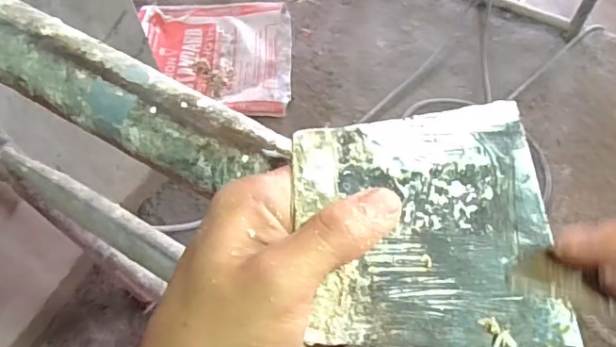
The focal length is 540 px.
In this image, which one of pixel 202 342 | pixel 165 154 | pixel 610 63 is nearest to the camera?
pixel 202 342

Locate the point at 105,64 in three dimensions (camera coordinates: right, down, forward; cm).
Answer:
(-10.4, -5.7, 28.2)

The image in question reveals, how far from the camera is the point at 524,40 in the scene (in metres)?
1.81

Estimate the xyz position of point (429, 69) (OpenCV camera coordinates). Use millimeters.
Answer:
(388, -330, 1667)

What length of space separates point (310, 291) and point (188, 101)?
0.422 ft

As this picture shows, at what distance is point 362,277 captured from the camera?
0.666 ft

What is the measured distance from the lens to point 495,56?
6.032 feet

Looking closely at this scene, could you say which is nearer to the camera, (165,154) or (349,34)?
(165,154)

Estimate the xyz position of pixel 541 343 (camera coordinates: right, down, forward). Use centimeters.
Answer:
(8.3, 6.0, 19.0)

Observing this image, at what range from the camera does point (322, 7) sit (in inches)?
72.91

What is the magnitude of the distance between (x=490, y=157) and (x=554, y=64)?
1.66m

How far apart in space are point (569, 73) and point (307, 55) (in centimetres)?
84.6

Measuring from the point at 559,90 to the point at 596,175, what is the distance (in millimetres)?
295

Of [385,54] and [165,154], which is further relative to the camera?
[385,54]

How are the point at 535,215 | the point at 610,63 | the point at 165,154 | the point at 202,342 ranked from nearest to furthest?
1. the point at 202,342
2. the point at 535,215
3. the point at 165,154
4. the point at 610,63

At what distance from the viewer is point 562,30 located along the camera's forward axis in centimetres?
175.4

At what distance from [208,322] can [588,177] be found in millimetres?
1663

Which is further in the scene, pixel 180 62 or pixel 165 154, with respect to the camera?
pixel 180 62

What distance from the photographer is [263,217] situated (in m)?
0.20

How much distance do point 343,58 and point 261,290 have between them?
1605mm

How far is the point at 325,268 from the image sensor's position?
0.19 meters

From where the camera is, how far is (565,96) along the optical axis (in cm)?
167.8

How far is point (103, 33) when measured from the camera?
1.12 meters
